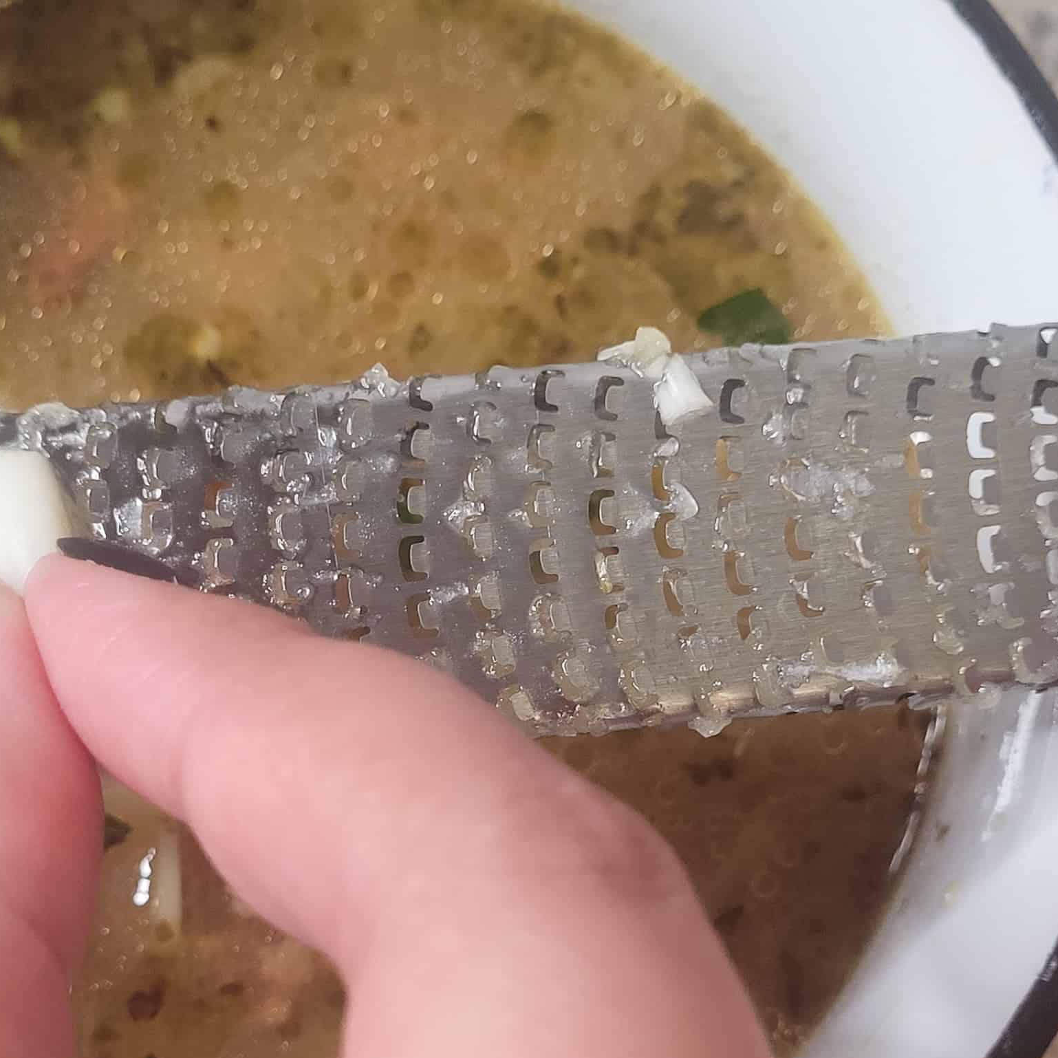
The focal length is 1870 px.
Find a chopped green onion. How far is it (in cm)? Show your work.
Pixel: (746, 320)
Opposite edges: (698, 316), (790, 325)
Size in the image = sqrt((790 - 698)**2 + (325 - 316)**2) = 92 px
Physical size ~ 1.1 cm
Distance = focal length * physical size / size in the image = 1870 * 1.1 / 92 = 22.4 cm
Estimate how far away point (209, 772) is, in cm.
13.9
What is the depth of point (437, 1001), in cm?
12.5
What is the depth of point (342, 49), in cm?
22.4
